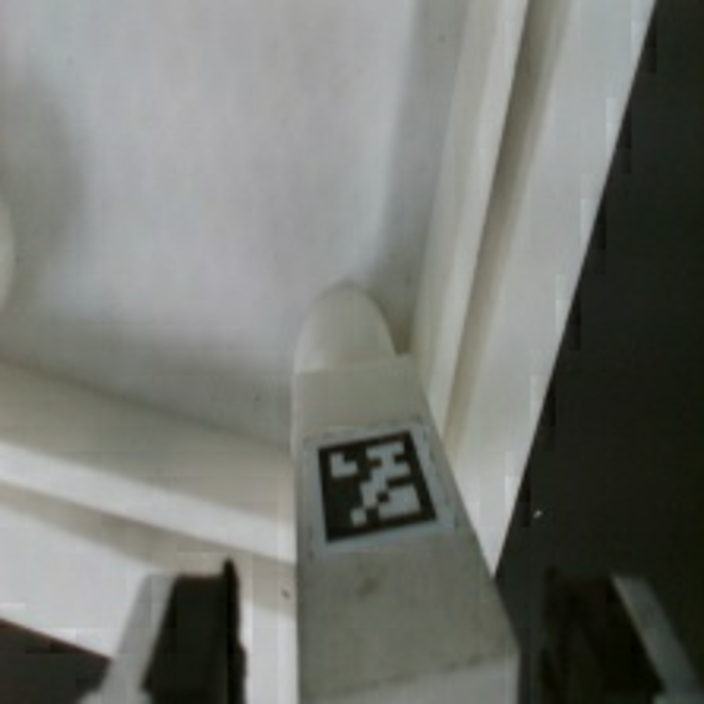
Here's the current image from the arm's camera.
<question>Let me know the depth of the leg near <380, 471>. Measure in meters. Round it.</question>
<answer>0.10 meters.</answer>
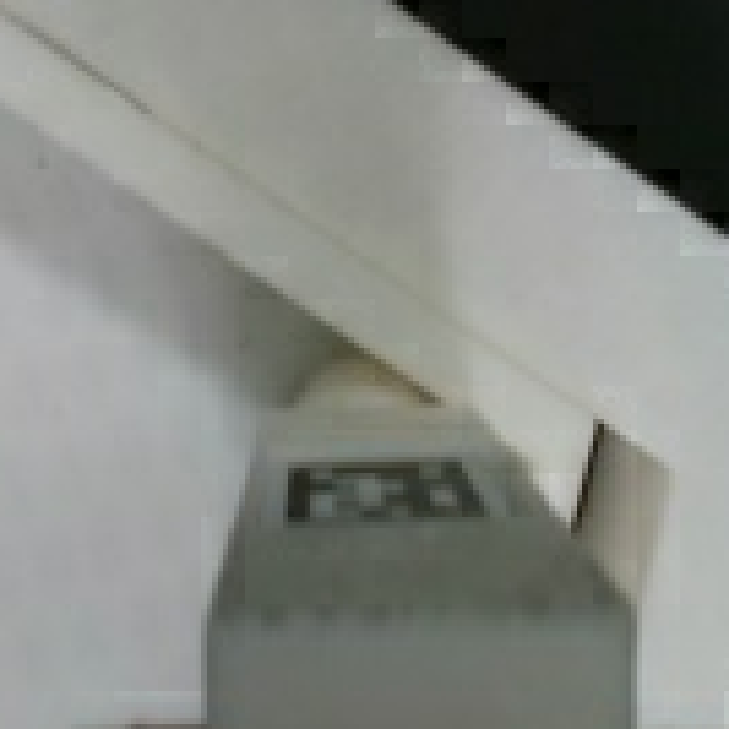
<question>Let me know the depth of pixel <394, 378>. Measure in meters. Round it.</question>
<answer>0.13 meters.</answer>
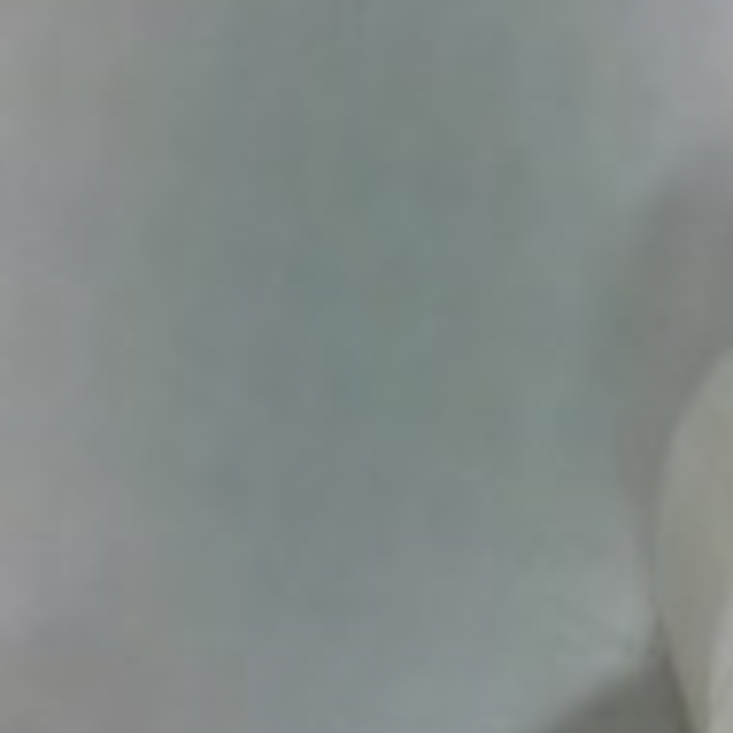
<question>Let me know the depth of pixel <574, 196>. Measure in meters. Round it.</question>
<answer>0.16 meters.</answer>
